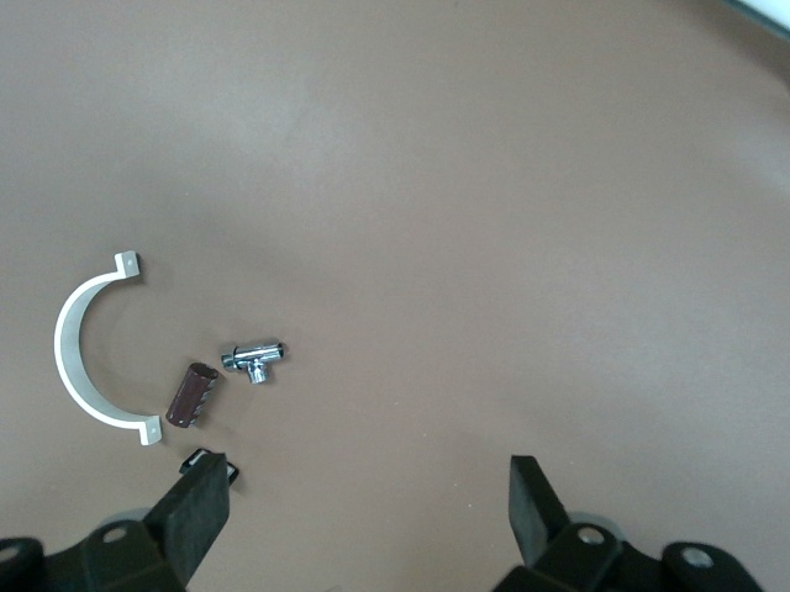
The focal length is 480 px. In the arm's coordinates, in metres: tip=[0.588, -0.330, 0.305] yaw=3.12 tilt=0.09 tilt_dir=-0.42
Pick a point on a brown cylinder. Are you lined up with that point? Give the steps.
Brown cylinder: pixel (191, 394)
Spot straight below the gripper: (414, 347)
Offset right in the picture ≈ -0.221 m
Offset up in the picture ≈ -0.043 m
Picture right, in the arm's axes = (cos(yaw), sin(yaw)) = (cos(3.12), sin(3.12)) = (-1.000, 0.022)
Picture up, in the arm's axes = (-sin(yaw), cos(yaw)) = (-0.022, -1.000)
Move = offset right · picture right + offset up · picture up = -0.221 · (-1.000, 0.022) + (-0.043) · (-0.022, -1.000) = (0.222, 0.038) m
Goal = tip + move = (0.588, -0.330) + (0.222, 0.038) = (0.810, -0.292) m
Distance to move = √(0.222² + 0.038²) = 0.225 m
Lined up (within 0.02 m)? 0.225 ≥ 0.02, so no
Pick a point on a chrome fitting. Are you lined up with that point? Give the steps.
Chrome fitting: pixel (253, 360)
Spot straight below the gripper: (414, 347)
Offset right in the picture ≈ -0.158 m
Offset up in the picture ≈ -0.010 m
Picture right, in the arm's axes = (cos(yaw), sin(yaw)) = (cos(3.12), sin(3.12)) = (-1.000, 0.022)
Picture up, in the arm's axes = (-sin(yaw), cos(yaw)) = (-0.022, -1.000)
Move = offset right · picture right + offset up · picture up = -0.158 · (-1.000, 0.022) + (-0.010) · (-0.022, -1.000) = (0.158, 0.007) m
Goal = tip + move = (0.588, -0.330) + (0.158, 0.007) = (0.746, -0.323) m
Distance to move = √(0.158² + 0.007²) = 0.158 m
Lined up (within 0.02 m)? 0.158 ≥ 0.02, so no
